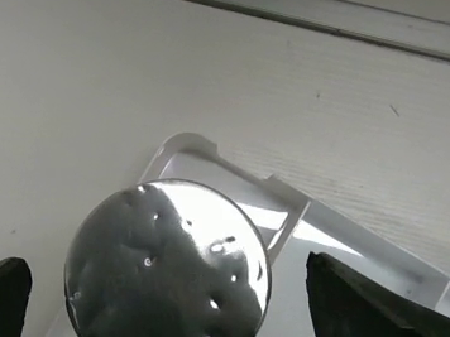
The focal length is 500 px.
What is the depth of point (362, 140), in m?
0.291
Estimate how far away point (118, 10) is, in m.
0.307
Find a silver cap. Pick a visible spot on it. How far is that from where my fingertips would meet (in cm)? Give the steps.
Where the fingertips would meet: at (166, 266), depth ≈ 14.9 cm
Silver cap: at (166, 280), depth ≈ 13.5 cm
Ahead = object depth - fingertip depth = 13.5 - 14.9 = -1.4 cm
Right of the fingertips ≈ 0.0 cm
Down from the fingertips ≈ 0.2 cm
Straight-line distance = sqrt(ahead^2 + right^2 + down^2) = sqrt((-1.4)^2 + 0.0^2 + 0.2^2) = 1.4 cm
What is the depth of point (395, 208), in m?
0.285
